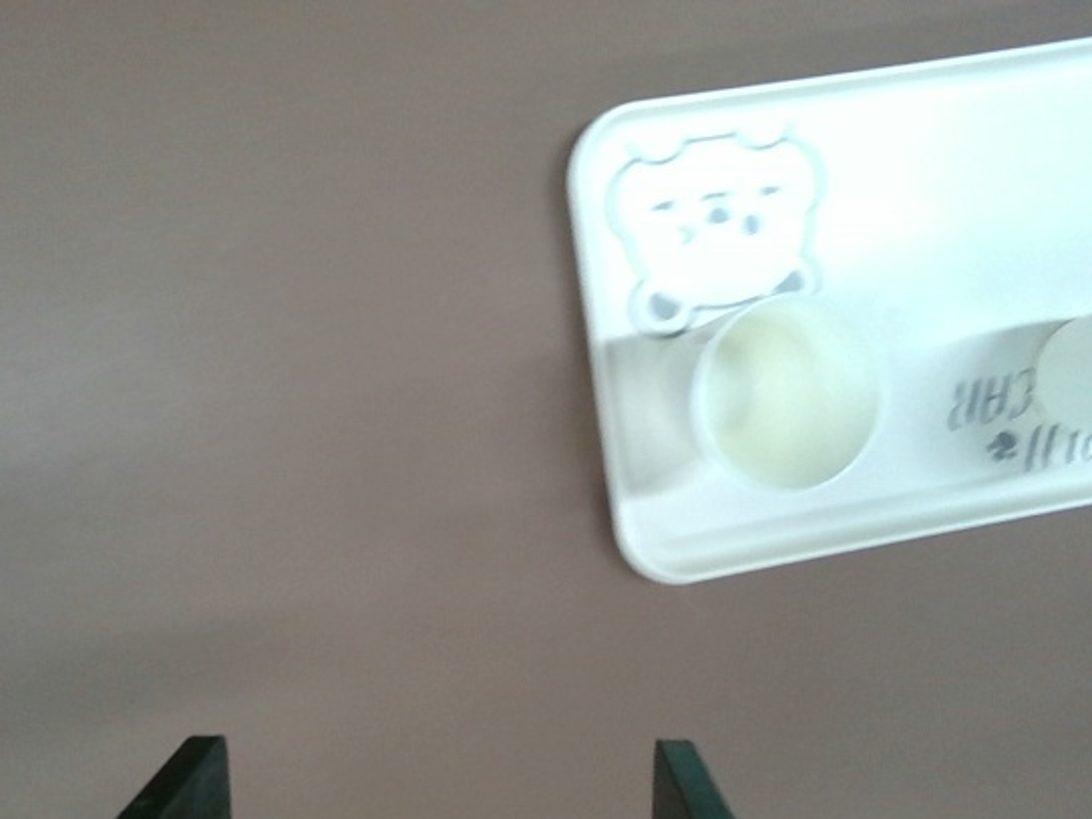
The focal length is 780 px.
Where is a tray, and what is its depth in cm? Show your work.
Location: (946, 196)
Edge pixels: (840, 75), (906, 538)
Span in the image = √((906 - 840)² + (538 - 75)²) = 468 px
True span ≈ 22.1 cm
Depth = focal length × true span / span in the image = 780 × 22.1 / 468 = 36.8 cm
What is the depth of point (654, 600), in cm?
38.9
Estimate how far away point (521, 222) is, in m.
0.35
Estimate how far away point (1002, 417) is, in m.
0.39
